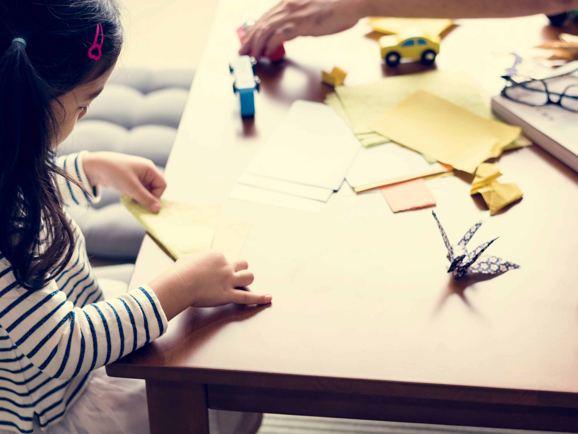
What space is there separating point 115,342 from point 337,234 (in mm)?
302

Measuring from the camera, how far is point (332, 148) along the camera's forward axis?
99cm

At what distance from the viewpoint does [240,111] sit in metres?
1.04

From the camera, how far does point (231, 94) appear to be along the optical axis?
1081mm

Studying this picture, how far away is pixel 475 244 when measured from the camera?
84cm

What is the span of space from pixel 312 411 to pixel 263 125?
17.4 inches

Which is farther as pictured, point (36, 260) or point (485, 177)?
point (485, 177)

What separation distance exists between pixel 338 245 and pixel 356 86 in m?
0.37

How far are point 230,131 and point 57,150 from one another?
257 mm

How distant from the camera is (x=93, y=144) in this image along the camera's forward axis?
1.44 m

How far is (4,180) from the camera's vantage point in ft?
2.29

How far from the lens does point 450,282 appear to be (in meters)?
0.79

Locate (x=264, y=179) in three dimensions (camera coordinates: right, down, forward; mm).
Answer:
(-33, -52, 934)

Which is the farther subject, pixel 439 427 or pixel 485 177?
pixel 439 427

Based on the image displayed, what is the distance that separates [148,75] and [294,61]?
0.63 m

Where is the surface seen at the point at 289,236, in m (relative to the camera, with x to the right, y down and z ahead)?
(0.00, 0.02, 0.86)

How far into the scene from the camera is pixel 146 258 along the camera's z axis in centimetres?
83

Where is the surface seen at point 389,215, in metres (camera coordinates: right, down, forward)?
(0.13, 0.00, 0.88)

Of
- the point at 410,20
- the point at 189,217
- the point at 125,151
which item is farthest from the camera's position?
the point at 125,151

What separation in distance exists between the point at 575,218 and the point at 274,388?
441mm

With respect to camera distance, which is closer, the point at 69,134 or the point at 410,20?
the point at 69,134

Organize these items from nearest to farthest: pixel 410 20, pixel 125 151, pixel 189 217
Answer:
pixel 189 217
pixel 410 20
pixel 125 151

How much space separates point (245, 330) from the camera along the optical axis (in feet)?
2.44
